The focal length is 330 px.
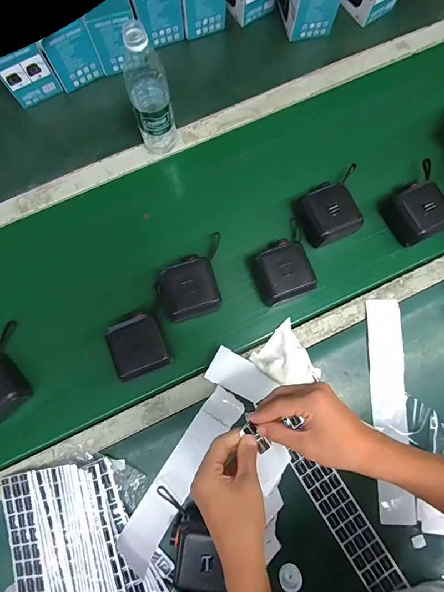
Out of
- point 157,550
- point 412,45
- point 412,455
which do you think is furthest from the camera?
point 412,45

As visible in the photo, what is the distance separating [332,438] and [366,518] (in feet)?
0.952

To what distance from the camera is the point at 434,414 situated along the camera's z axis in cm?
54.1

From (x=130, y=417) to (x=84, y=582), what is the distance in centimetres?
23.1

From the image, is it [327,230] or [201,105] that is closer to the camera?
[327,230]

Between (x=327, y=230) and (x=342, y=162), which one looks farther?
(x=342, y=162)

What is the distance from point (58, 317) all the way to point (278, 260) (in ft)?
1.693

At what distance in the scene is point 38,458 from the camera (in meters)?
0.534

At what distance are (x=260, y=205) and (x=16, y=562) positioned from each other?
837 mm

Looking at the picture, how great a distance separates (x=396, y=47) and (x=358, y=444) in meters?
0.787

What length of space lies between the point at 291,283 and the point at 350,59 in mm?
492

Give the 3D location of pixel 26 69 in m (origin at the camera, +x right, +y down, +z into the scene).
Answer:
(-0.345, -0.401, 0.588)

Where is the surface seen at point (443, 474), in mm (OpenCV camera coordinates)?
(221, 178, 331)

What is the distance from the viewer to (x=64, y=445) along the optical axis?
540mm

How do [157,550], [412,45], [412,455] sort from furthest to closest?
[412,45] → [157,550] → [412,455]

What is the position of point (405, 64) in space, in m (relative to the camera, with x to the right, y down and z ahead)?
(0.384, -0.485, 0.696)

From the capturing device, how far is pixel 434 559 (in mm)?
499

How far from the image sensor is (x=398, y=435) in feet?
1.754

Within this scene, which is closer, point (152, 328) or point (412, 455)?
point (412, 455)

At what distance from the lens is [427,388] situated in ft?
1.819

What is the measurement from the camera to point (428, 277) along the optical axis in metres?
0.592

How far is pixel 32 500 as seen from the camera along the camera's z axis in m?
0.509

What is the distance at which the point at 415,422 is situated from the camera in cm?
54.0
